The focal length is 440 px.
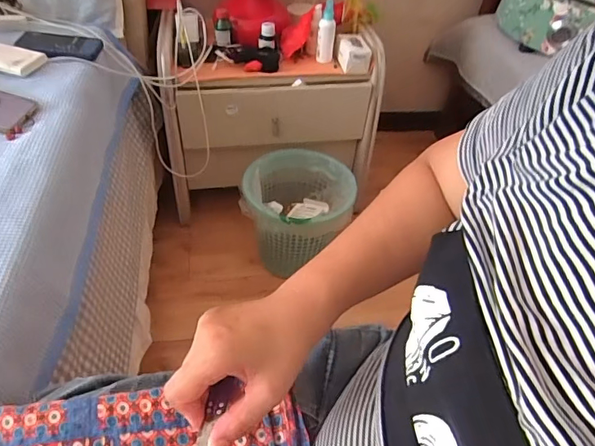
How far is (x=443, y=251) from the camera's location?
29.7 centimetres

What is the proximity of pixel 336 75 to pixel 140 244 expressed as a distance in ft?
1.84

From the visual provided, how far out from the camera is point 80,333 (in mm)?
581

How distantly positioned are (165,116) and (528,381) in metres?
0.92

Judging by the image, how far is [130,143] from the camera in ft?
2.92

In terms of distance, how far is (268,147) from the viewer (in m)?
1.06

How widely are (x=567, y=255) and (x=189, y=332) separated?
33.01 inches

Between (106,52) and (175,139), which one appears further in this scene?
(175,139)

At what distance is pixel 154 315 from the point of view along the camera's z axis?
100.2 cm

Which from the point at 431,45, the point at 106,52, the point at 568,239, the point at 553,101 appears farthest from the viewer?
the point at 431,45

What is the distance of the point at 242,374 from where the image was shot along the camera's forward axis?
30.9cm

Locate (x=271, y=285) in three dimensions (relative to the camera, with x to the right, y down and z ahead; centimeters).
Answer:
(-6.4, 14.7, 105.3)

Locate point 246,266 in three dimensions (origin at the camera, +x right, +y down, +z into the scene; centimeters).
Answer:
(-12.7, 10.8, 109.5)

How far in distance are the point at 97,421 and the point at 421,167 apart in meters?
0.36

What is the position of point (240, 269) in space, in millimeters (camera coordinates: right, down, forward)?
(-142, 113, 1089)

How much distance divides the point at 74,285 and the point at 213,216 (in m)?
0.60

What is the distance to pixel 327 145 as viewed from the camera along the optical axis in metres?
1.09

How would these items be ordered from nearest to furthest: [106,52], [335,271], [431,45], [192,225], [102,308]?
1. [335,271]
2. [102,308]
3. [106,52]
4. [192,225]
5. [431,45]

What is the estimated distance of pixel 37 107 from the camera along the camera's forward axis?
2.139 feet

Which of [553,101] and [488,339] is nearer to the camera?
[488,339]

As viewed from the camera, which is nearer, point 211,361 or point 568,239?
point 568,239

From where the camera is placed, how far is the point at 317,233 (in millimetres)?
950

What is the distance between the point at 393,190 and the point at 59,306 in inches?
16.81
